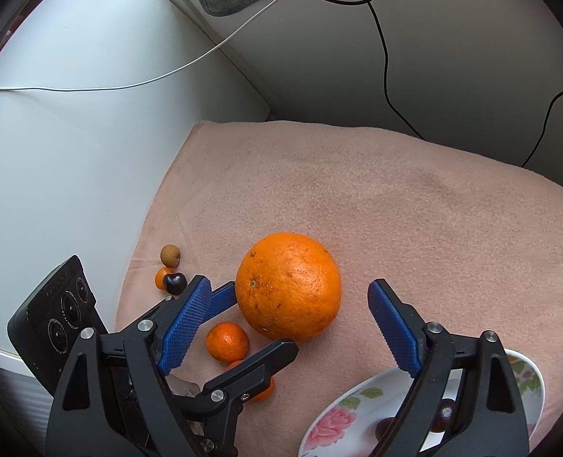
point [104, 202] z distance from camera	24.1 centimetres
point [333, 149] observed depth	18.4 centimetres
point [148, 302] depth	25.9 centimetres
dist point [453, 303] to point [174, 225]	30.4 centimetres
point [184, 59] distance from viewpoint	25.6 centimetres
